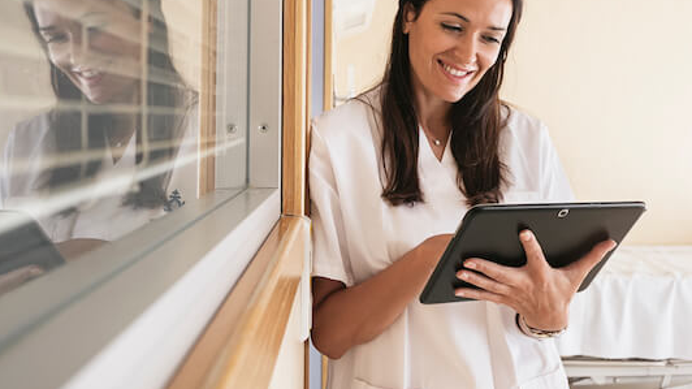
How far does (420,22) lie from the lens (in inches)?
53.5

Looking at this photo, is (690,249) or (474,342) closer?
(474,342)

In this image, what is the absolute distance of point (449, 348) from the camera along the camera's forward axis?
1257mm

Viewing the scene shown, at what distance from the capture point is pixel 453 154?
138 cm

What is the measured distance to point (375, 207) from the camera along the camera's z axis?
131cm

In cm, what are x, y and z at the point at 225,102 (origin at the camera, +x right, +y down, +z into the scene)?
(-14, -11, 96)

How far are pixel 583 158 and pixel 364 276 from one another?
11.2 ft

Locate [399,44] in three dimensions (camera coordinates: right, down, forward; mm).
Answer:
(94, -257, 1405)

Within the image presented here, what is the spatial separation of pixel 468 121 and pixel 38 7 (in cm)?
111

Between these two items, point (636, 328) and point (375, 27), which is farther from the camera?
point (375, 27)

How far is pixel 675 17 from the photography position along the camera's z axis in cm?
441

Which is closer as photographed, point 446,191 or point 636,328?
point 446,191

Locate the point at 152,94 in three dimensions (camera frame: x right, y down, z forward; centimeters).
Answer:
(-12, -7, 54)

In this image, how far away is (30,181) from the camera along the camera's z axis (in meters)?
0.33

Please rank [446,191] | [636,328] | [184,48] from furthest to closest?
1. [636,328]
2. [446,191]
3. [184,48]

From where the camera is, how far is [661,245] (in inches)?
174

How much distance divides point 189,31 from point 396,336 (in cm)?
70

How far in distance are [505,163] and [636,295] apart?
219 centimetres

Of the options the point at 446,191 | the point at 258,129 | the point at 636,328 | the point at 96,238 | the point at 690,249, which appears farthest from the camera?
the point at 690,249

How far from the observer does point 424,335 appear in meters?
1.27

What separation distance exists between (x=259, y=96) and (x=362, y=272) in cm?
36

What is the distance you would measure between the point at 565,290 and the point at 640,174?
3503 mm

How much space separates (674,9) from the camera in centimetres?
440
